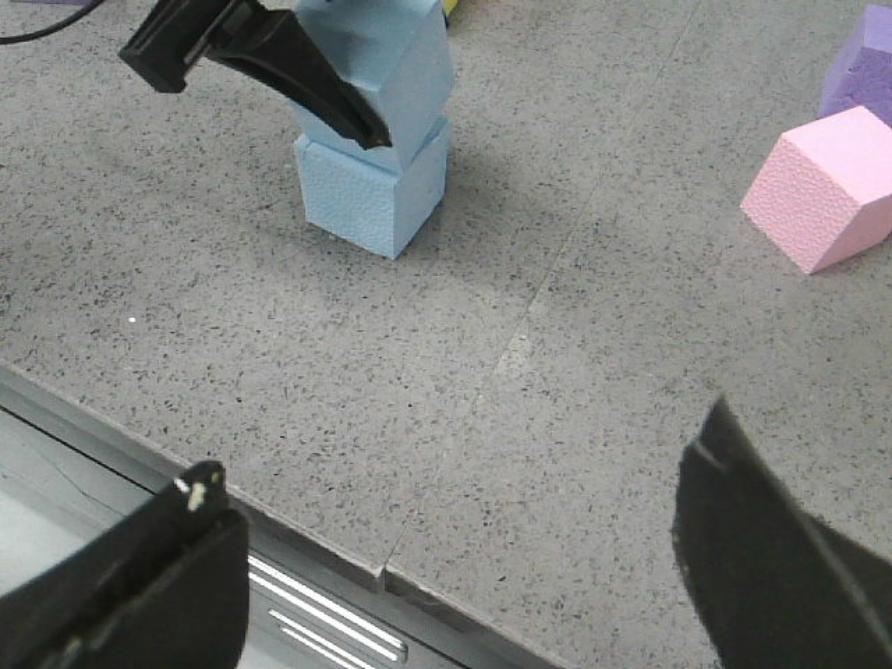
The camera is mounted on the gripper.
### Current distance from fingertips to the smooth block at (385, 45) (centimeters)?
about 24.0 centimeters

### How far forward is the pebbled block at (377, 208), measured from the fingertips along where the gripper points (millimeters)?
about 258 millimeters

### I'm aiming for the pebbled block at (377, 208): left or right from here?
left

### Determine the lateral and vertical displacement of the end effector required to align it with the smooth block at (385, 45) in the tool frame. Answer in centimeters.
left: 2.9 centimeters, then up: 7.7 centimeters

